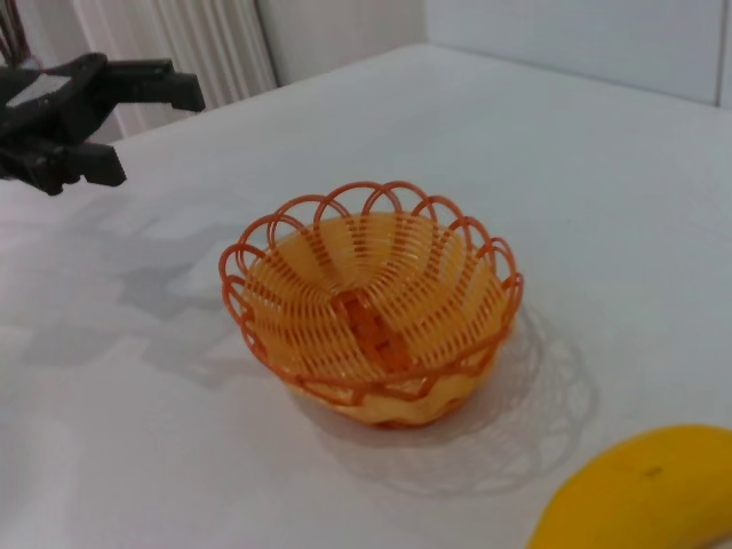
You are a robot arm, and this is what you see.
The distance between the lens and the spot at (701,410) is 32.3 centimetres.
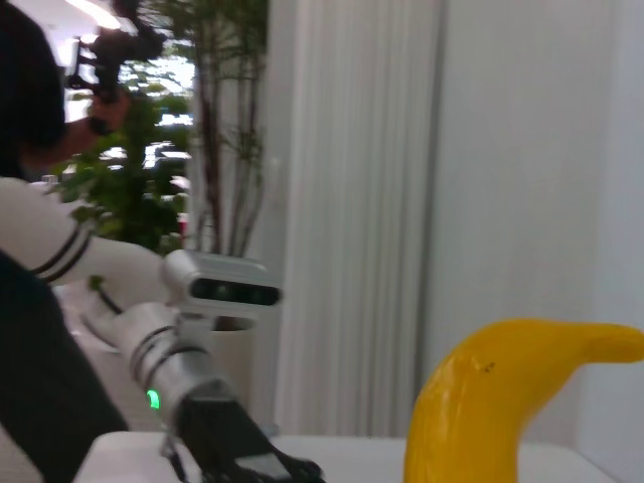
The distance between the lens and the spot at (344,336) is 150.8 centimetres.
